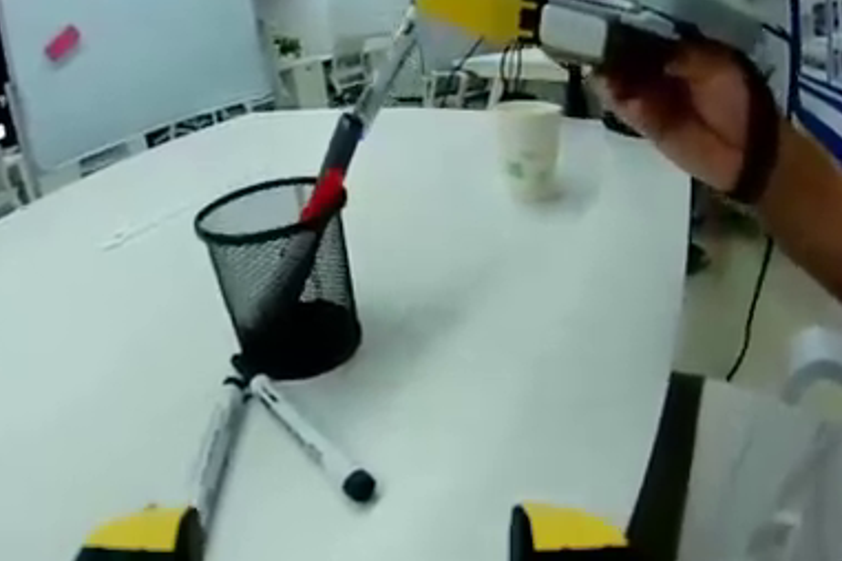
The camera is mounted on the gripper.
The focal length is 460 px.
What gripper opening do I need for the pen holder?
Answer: 70 millimeters
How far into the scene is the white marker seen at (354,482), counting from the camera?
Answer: 189 millimeters
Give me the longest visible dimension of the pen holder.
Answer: 126 millimeters
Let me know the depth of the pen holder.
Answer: 234 millimeters
